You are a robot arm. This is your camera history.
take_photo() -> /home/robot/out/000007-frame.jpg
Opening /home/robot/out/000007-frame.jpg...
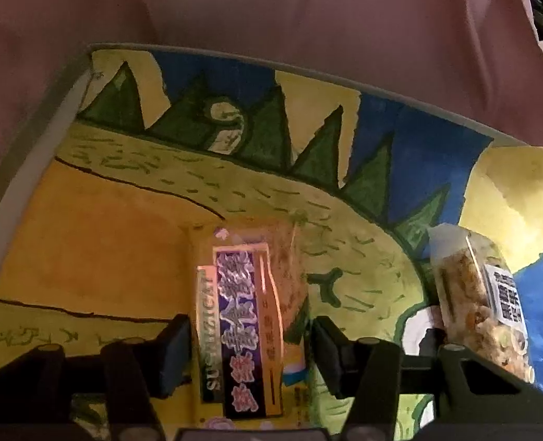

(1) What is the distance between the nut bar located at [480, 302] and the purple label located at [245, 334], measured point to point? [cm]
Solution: 11.1 cm
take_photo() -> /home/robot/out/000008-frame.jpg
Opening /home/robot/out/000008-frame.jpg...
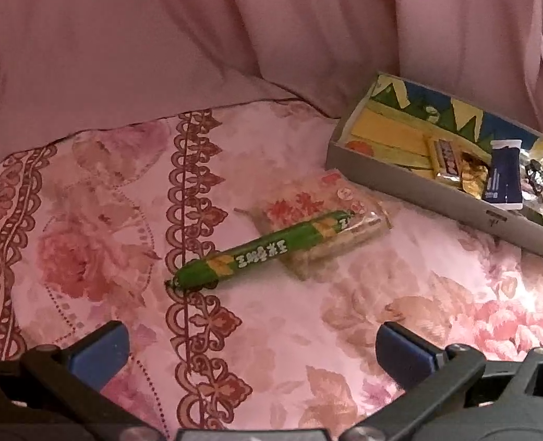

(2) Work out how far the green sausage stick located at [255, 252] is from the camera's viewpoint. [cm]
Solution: 27.4 cm
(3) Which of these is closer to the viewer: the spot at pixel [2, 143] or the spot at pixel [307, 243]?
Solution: The spot at pixel [307, 243]
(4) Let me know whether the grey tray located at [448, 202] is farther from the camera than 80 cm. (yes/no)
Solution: No
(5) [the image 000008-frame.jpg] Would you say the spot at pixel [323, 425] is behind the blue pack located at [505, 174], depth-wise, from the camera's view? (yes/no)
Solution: No
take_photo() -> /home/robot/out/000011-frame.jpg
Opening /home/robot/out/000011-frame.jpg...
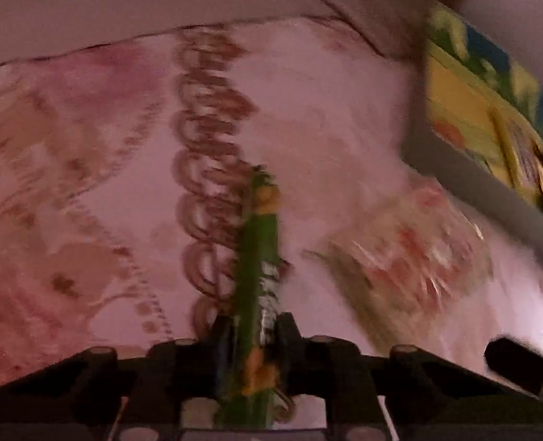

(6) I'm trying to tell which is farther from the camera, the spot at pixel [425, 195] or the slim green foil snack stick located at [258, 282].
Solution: The spot at pixel [425, 195]
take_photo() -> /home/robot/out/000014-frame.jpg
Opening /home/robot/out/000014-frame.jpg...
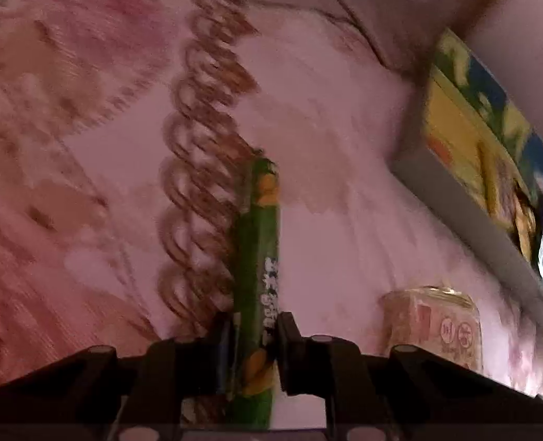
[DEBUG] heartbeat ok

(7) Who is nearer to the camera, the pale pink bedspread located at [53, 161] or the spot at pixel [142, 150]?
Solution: The pale pink bedspread located at [53, 161]
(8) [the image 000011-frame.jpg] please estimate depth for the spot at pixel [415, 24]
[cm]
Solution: 36.7 cm
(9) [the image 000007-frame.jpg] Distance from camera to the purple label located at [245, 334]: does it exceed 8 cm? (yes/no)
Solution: Yes
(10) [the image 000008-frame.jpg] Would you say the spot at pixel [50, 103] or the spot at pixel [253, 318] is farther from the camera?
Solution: The spot at pixel [50, 103]
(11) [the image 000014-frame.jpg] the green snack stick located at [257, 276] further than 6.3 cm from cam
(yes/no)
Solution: Yes
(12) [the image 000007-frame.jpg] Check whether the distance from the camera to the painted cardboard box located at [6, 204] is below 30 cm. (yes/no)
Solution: Yes
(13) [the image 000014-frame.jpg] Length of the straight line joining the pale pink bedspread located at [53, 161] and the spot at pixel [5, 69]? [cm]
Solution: 4.9 cm
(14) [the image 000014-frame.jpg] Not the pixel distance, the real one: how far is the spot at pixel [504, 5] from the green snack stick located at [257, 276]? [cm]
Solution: 42.0 cm
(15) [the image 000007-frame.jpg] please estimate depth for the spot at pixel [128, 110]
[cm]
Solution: 22.0 cm
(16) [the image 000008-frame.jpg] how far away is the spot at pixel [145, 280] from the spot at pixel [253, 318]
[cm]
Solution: 8.3 cm
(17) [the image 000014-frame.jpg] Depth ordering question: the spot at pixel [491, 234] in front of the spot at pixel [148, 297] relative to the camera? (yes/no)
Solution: No
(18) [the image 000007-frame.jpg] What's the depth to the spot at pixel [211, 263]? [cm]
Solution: 17.3 cm
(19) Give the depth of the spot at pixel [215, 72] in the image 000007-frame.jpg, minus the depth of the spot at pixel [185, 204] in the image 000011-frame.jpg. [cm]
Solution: 4.4 cm
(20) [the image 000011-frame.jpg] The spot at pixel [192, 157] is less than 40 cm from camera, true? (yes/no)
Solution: Yes
